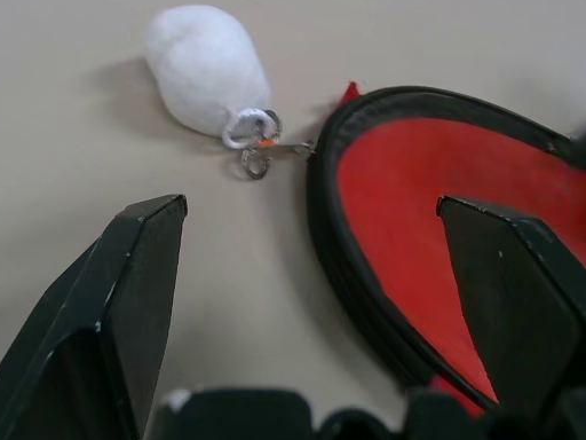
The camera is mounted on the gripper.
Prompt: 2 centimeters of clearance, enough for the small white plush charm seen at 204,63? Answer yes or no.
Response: No

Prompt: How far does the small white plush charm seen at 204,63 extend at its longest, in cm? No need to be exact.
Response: 6 centimeters.

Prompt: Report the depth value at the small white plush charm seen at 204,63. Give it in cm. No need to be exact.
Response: It's 18 centimeters away.

